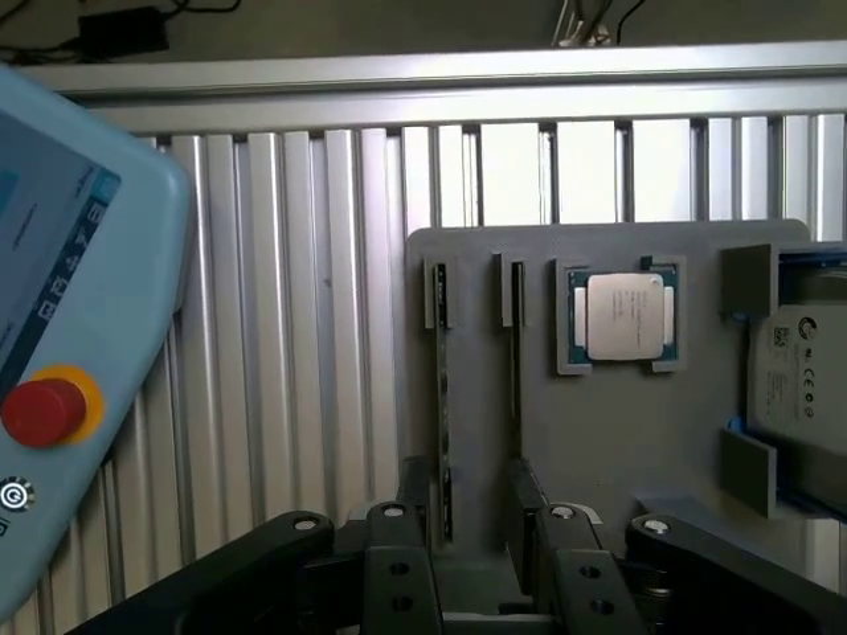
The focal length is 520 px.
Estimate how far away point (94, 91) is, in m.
0.27
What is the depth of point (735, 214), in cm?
27.3
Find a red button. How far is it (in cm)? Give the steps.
Pixel: (43, 410)
Edge pixels: (39, 380), (47, 444)
Size in pixels = √((47 - 39)² + (444 - 380)²) = 64 px
Actual size ≈ 2.8 cm
Depth = focal length · actual size / size in pixels = 520 · 2.8 / 64 = 22.8 cm
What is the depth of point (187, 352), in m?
0.28
